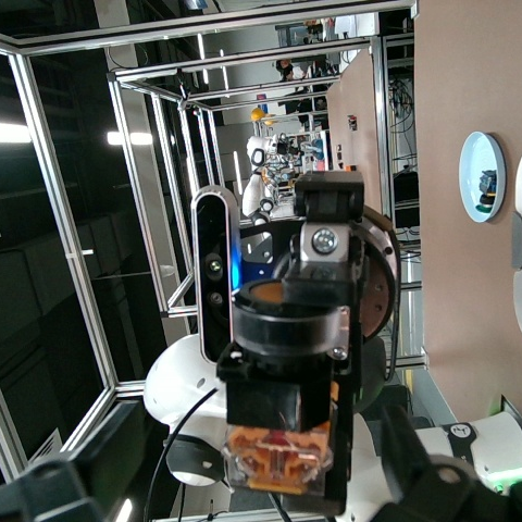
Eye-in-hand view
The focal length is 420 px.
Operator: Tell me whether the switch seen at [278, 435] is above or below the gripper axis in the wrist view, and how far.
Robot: down: 31 millimeters
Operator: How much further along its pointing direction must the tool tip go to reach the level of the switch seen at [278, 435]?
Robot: about 42 millimeters
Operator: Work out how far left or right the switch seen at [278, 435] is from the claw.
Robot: right: 4 millimeters
